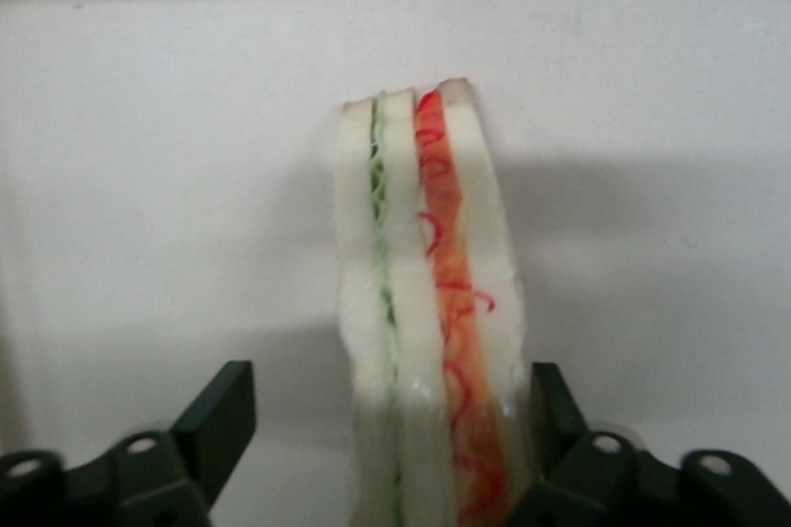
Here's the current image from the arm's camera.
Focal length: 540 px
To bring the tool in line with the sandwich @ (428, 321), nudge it right.
